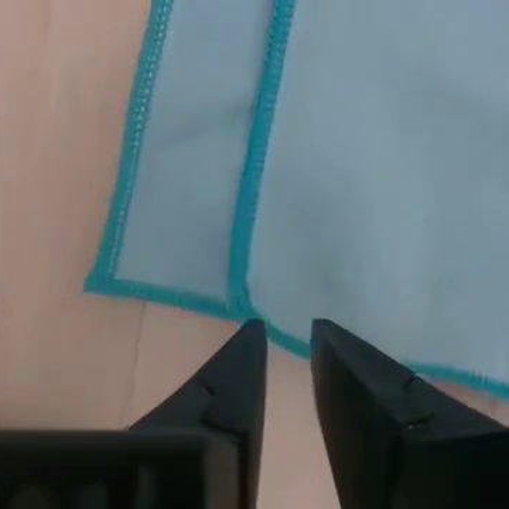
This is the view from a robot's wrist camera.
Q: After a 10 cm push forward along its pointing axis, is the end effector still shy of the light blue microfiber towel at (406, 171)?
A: Nope
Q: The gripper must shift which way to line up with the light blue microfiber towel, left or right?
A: Confirmed: right.
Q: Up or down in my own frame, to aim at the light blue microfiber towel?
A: Direction: up.
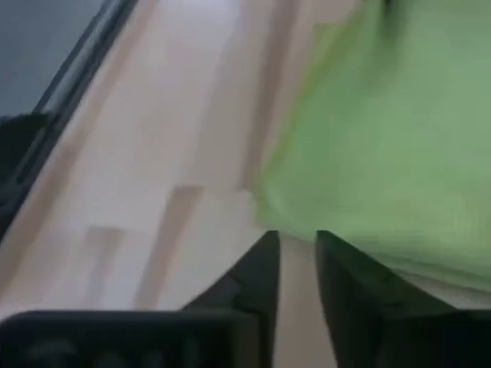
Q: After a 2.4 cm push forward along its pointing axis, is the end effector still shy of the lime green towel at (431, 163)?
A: Yep
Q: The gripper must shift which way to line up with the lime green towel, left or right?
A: Confirmed: right.
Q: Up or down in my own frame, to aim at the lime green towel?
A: Direction: up.
